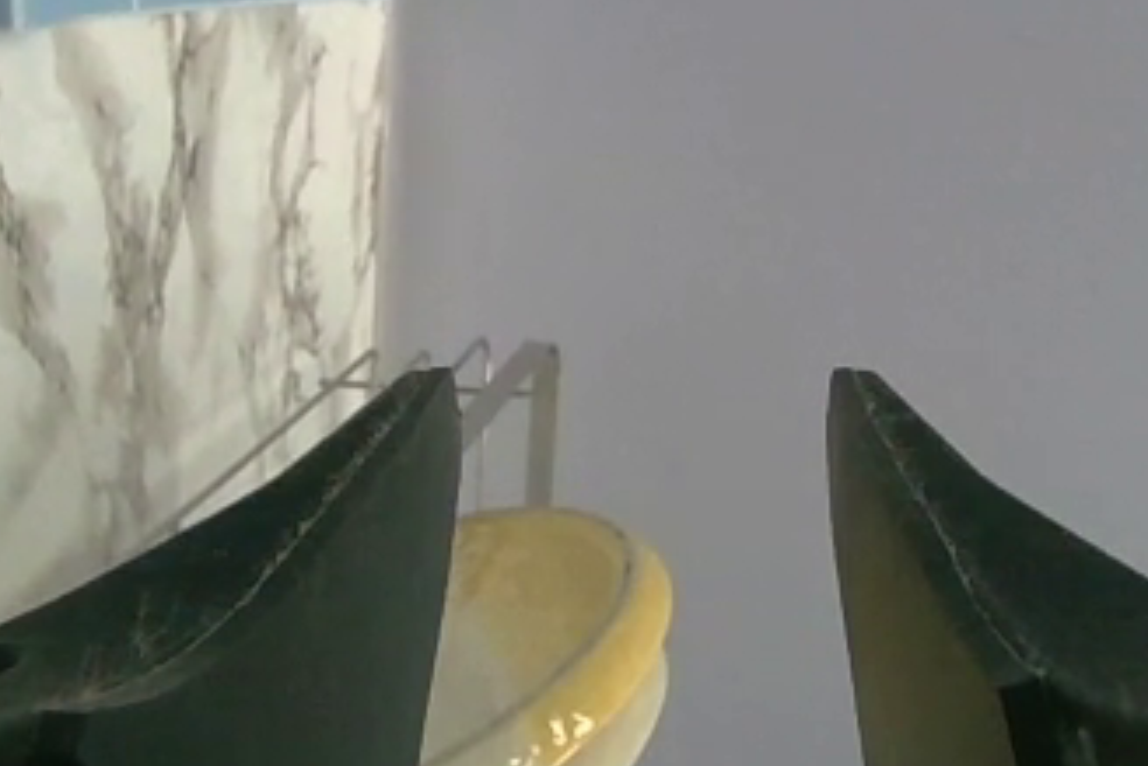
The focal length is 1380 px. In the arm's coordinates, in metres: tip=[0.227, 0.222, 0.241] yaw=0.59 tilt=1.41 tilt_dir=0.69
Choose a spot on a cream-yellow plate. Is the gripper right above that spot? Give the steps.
Cream-yellow plate: pixel (558, 596)
Where the gripper would land: left of the picture
Offset right in the picture: about 0.118 m
Offset up in the picture: about -0.258 m
Picture right, in the arm's axes = (cos(yaw), sin(yaw)) = (cos(0.59), sin(0.59)) = (0.831, 0.556)
Picture up, in the arm's axes = (-sin(yaw), cos(yaw)) = (-0.556, 0.831)
Move = offset right * picture right + offset up * picture up = 0.118 * (0.831, 0.556) + (-0.258) * (-0.556, 0.831) = (0.242, -0.149) m
New position = tip + move = (0.227, 0.222) + (0.242, -0.149) = (0.469, 0.073) m
Distance to move = sqrt(0.242^2 + (-0.149)^2) = 0.284 m
Lined up (within 0.02 m)? 0.284 >= 0.02, so no
